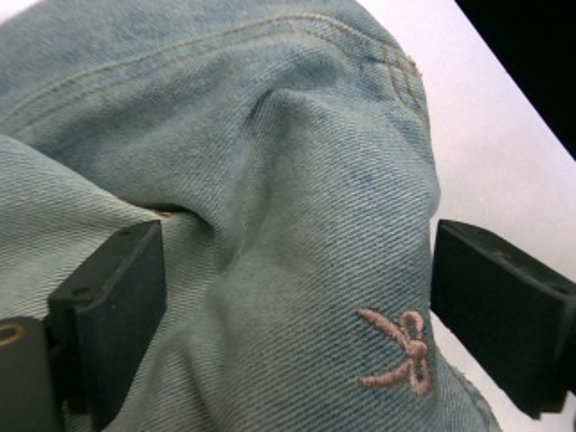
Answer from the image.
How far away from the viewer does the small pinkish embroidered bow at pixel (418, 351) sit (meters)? 0.079 m
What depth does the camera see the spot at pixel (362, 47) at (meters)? 0.128 m
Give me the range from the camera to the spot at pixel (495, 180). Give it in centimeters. 33.6 cm
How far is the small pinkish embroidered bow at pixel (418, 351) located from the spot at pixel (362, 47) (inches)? 3.7 in
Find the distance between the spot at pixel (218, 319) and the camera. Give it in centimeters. 9.9 cm
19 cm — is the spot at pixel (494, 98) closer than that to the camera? nope
